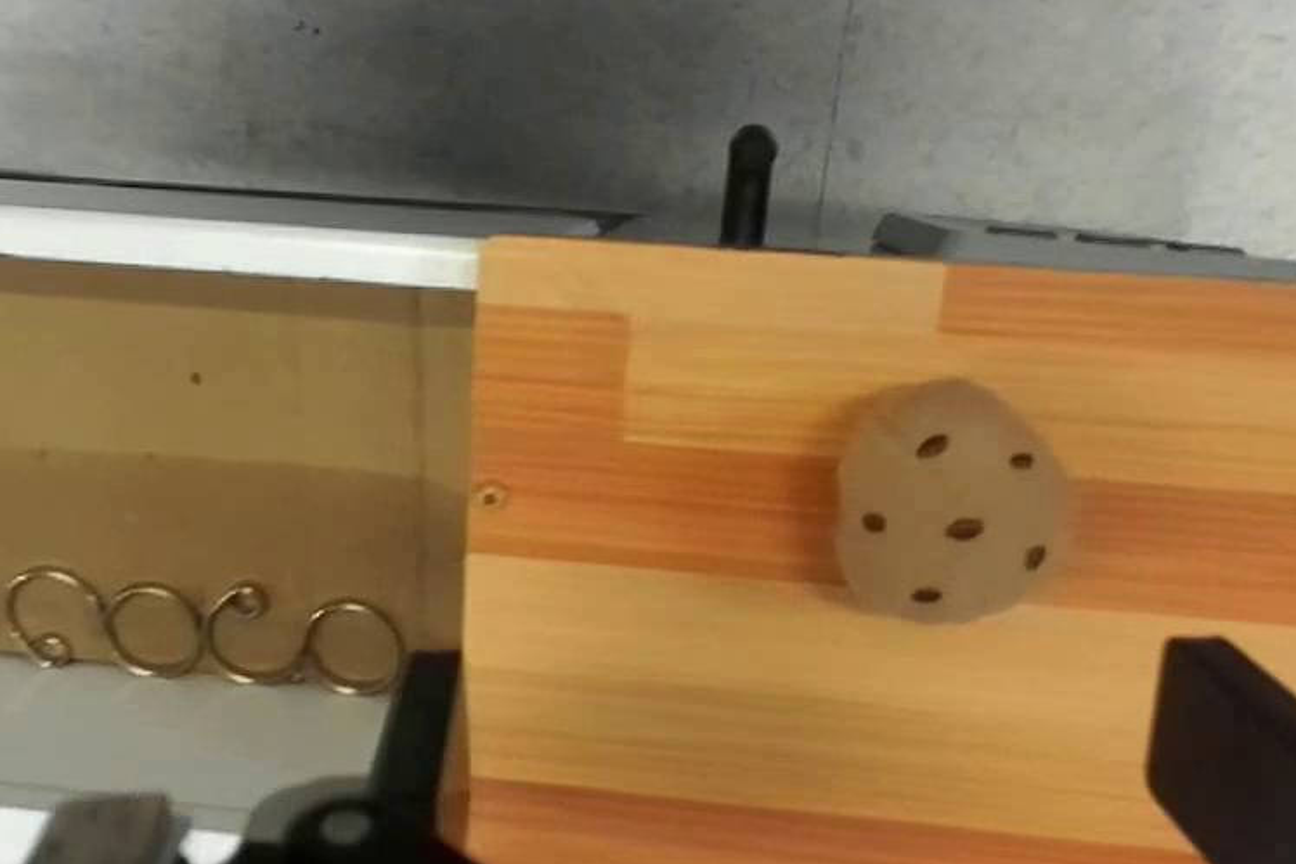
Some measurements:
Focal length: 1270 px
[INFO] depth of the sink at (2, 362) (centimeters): 41.3
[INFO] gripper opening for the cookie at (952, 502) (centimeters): 5.1
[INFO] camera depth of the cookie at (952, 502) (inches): 11.2
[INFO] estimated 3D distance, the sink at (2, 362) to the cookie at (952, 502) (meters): 0.306
